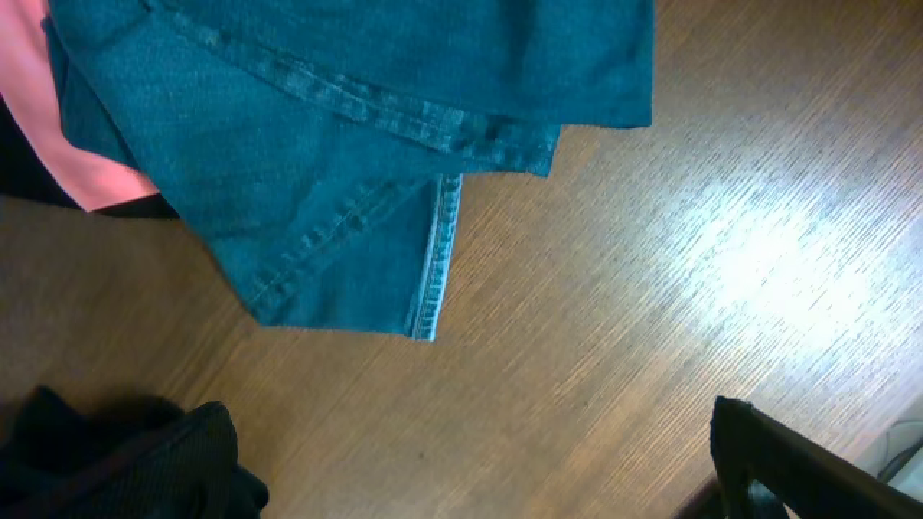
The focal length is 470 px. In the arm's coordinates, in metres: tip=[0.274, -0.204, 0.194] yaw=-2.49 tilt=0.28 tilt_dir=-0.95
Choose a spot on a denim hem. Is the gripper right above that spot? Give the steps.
Denim hem: at (424, 312)
Going straight down, the gripper lands at: (456, 266)
Error right in the image ≈ -0.020 m
Error up in the image ≈ -0.028 m
Image right, in the arm's axes = (cos(yaw), sin(yaw)) = (cos(-2.49), sin(-2.49)) = (-0.795, -0.606)
Image up, in the arm's axes = (-sin(yaw), cos(yaw)) = (0.606, -0.795)
Move = error right * image right + error up * image up = -0.020 * (-0.795, -0.606) + (-0.028) * (0.606, -0.795) = (-0.001, 0.034) m
Target = tip + move = (0.274, -0.204) + (-0.001, 0.034) = (0.273, -0.170) m
Length of the move = sqrt((-0.001)^2 + 0.034^2) = 0.034 m
Lined up (within 0.02 m)? 0.034 >= 0.02, so no
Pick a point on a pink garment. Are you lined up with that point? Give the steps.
Pink garment: at (104, 185)
Going straight down, the gripper lands at: (456, 266)
Error right in the image ≈ -0.181 m
Error up in the image ≈ 0.049 m
Image right, in the arm's axes = (cos(yaw), sin(yaw)) = (cos(-2.49), sin(-2.49)) = (-0.795, -0.606)
Image up, in the arm's axes = (-sin(yaw), cos(yaw)) = (0.606, -0.795)
Move = error right * image right + error up * image up = -0.181 * (-0.795, -0.606) + 0.049 * (0.606, -0.795) = (0.174, 0.071) m
Target = tip + move = (0.274, -0.204) + (0.174, 0.071) = (0.448, -0.133) m
Length of the move = sqrt(0.174^2 + 0.071^2) = 0.188 m
Lined up (within 0.02 m)? 0.188 >= 0.02, so no
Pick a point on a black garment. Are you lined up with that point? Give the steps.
Black garment: at (26, 180)
Going straight down, the gripper lands at: (456, 266)
Error right in the image ≈ -0.220 m
Error up in the image ≈ 0.051 m
Image right, in the arm's axes = (cos(yaw), sin(yaw)) = (cos(-2.49), sin(-2.49)) = (-0.795, -0.606)
Image up, in the arm's axes = (-sin(yaw), cos(yaw)) = (0.606, -0.795)
Move = error right * image right + error up * image up = -0.220 * (-0.795, -0.606) + 0.051 * (0.606, -0.795) = (0.206, 0.093) m
Target = tip + move = (0.274, -0.204) + (0.206, 0.093) = (0.480, -0.111) m
Length of the move = sqrt(0.206^2 + 0.093^2) = 0.226 m
Lined up (within 0.02 m)? 0.226 >= 0.02, so no
